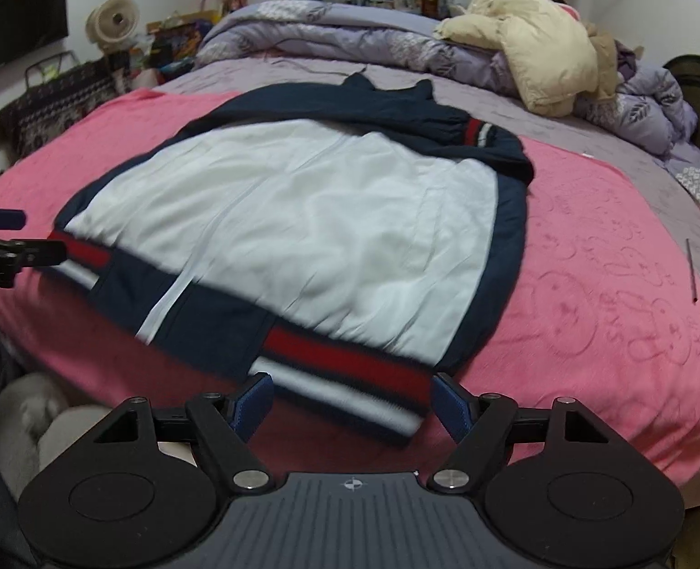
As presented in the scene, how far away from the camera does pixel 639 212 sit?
37.9 centimetres

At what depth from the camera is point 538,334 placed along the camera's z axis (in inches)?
7.75

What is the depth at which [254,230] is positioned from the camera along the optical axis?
219mm

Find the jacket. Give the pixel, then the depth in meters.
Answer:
[310, 221], 0.233 meters

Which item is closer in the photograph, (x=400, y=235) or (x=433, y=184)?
(x=400, y=235)

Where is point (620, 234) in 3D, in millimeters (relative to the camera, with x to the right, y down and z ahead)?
(324, -65, 314)

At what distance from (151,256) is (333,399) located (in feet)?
0.528

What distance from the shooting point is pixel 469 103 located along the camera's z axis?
690 mm

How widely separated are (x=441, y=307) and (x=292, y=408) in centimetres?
10.1

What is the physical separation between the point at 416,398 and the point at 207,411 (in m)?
0.110

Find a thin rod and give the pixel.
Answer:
(691, 268)

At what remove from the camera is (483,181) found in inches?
12.31

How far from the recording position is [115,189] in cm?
26.9

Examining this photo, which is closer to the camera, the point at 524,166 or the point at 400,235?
the point at 400,235

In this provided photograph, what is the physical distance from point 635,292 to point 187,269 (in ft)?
1.206

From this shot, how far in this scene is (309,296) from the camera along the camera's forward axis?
19.3 cm

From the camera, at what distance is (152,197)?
23.9 cm

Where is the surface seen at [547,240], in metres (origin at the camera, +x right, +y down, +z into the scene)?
(0.181, -0.042, 0.275)

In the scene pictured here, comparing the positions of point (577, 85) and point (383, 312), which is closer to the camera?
point (383, 312)
